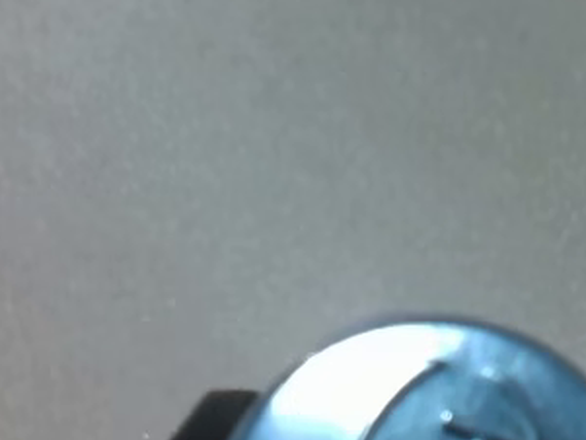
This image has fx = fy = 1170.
the spot at 509,22 observed depth:
0.196 metres.
the spot at 485,92 observed depth:
0.193 metres.
the spot at 370,94 observed depth:
0.195 metres.
the spot at 390,20 observed depth:
0.198 metres.
